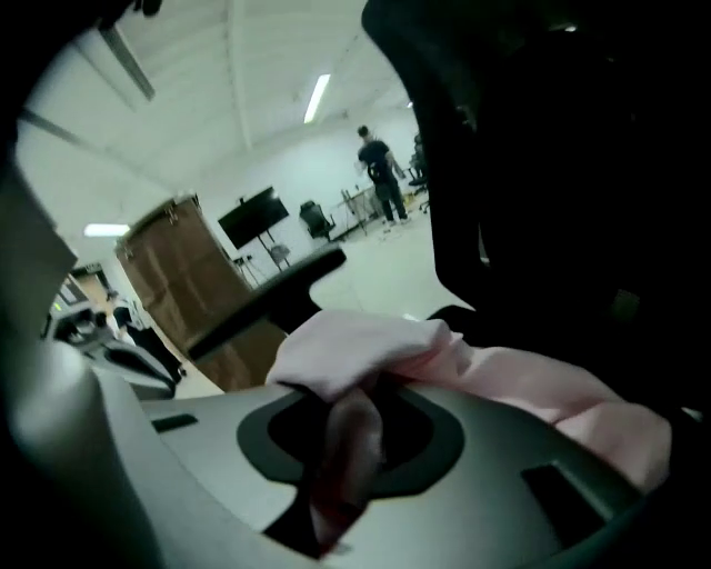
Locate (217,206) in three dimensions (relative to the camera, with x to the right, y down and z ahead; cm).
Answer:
(-284.8, -158.8, 273.5)

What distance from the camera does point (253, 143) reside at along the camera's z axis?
2702mm

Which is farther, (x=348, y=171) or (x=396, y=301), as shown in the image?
(x=348, y=171)

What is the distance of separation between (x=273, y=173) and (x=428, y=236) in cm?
345.3

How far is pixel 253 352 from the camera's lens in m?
0.645

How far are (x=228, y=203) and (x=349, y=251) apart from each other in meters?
2.792

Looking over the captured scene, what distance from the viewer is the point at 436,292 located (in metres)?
1.003

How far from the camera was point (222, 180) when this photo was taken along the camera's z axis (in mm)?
2653

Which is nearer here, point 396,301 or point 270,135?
point 396,301

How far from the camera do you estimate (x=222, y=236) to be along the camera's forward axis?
9.566 ft

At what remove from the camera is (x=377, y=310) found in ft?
3.751

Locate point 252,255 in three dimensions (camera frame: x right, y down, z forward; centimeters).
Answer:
(-211.0, -57.0, 315.8)

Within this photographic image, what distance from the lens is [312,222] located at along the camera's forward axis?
362.2 cm

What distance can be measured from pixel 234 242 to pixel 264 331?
2903mm

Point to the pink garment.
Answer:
(368, 345)

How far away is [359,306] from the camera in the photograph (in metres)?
1.295

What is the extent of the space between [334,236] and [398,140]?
138.94 inches
